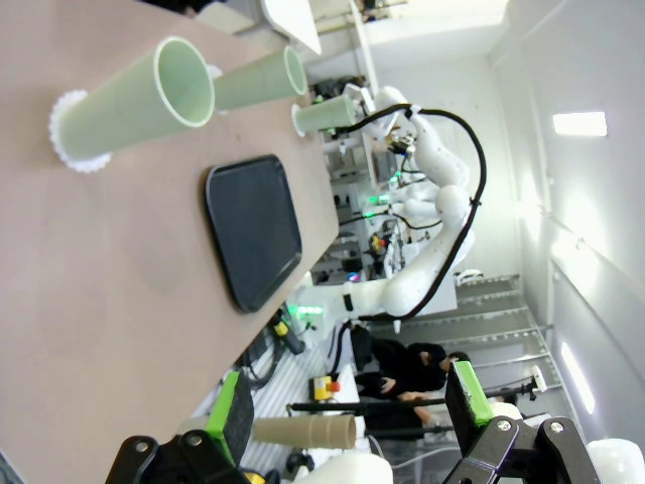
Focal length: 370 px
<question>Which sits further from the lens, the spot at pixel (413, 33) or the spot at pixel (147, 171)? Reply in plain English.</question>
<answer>Seen from the camera, of the spot at pixel (147, 171) and the spot at pixel (413, 33) the further one is the spot at pixel (413, 33).</answer>
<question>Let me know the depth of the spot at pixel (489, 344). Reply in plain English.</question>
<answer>The z-distance from the camera to the spot at pixel (489, 344) is 4.2 m.</answer>
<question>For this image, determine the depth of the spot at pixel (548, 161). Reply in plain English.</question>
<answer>The camera's distance to the spot at pixel (548, 161) comes out to 3.5 m.</answer>
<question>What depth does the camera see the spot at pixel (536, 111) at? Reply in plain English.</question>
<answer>The z-distance from the camera to the spot at pixel (536, 111) is 3.5 m.</answer>
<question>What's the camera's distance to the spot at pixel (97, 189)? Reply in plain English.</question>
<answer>The spot at pixel (97, 189) is at a depth of 0.4 m.</answer>
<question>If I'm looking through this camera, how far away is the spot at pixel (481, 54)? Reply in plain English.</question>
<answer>Looking through the camera, the spot at pixel (481, 54) is about 4.4 m away.</answer>
